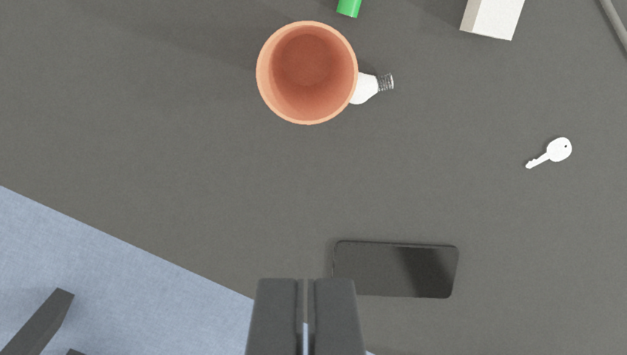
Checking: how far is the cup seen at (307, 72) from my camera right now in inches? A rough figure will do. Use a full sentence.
The distance from the camera to the cup seen at (307, 72) comes out to 19 inches.
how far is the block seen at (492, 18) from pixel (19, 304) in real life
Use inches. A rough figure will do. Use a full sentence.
Pixel (19, 304) and the block seen at (492, 18) are 66 inches apart.
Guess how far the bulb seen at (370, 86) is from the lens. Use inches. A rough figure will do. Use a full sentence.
The bulb seen at (370, 86) has a depth from the camera of 18 inches.
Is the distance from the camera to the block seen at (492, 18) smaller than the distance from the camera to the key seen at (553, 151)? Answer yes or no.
yes
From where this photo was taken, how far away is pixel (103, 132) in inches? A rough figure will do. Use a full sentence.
The z-distance from the camera to pixel (103, 132) is 20 inches.
